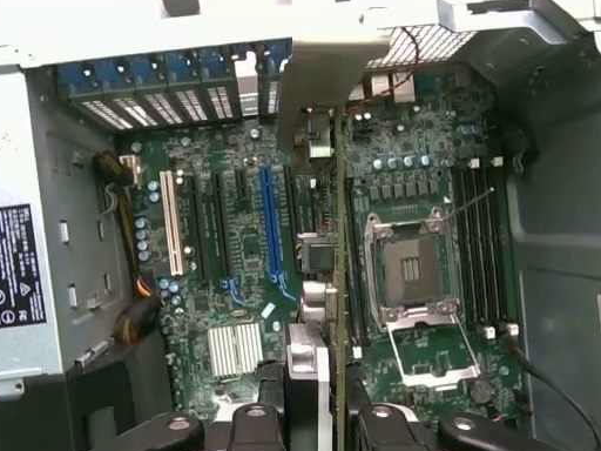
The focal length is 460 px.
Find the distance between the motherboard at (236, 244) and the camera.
It's 39.1 cm away.

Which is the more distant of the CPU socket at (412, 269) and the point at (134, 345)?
The CPU socket at (412, 269) is further.

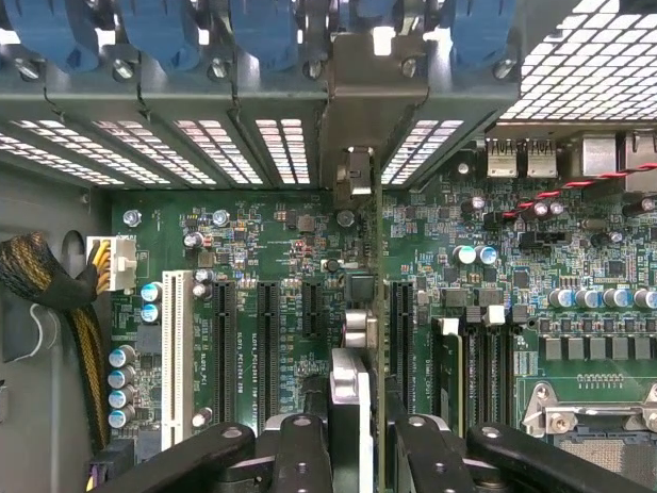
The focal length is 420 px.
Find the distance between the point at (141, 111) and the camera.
It's 9.7 cm away.

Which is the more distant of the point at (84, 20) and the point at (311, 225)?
The point at (311, 225) is further.

